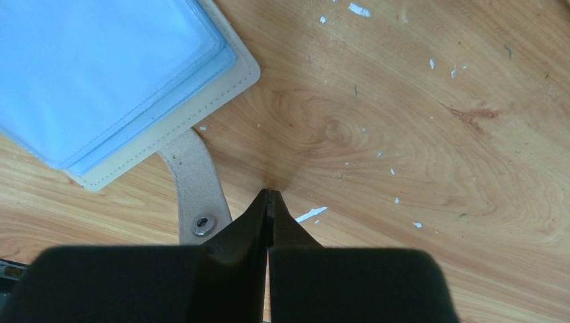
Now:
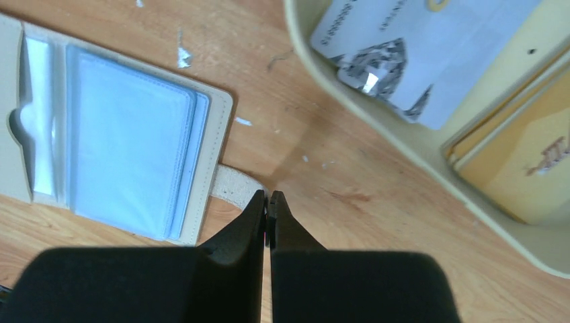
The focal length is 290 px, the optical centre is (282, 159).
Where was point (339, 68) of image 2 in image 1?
out of view
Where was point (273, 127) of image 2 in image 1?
[399, 17]
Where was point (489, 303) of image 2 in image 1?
out of view
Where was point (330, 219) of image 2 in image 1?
[442, 143]
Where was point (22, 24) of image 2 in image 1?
out of view
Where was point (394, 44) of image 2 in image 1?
out of view
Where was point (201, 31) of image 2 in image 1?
out of view
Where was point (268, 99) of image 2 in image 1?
out of view
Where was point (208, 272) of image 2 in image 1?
on the gripper
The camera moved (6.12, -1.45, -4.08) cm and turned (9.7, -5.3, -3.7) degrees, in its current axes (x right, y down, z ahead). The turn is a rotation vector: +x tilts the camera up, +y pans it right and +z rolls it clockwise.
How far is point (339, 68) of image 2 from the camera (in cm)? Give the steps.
Match in image 1: out of view, so can't triangulate
Estimated depth ≈ 12.9 cm
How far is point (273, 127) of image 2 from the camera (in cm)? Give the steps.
Match in image 1: (399, 17)
Lens distortion: small
Corrected for the turn = (399, 17) rotated by (-9.7, 5.3, 3.7) degrees = (430, 77)
Parallax in x = 430 - 273 = 157 px
Pixels from centre = 430 - 282 = 148 px
Depth = (focal length · move right - pixels from centre · move ahead) / parallax = (290 · 6.12 - 148 · (-4.08)) / 157 = (1774.8 - (-603.84)) / 157 = 2378.64 / 157 = 15.2 cm
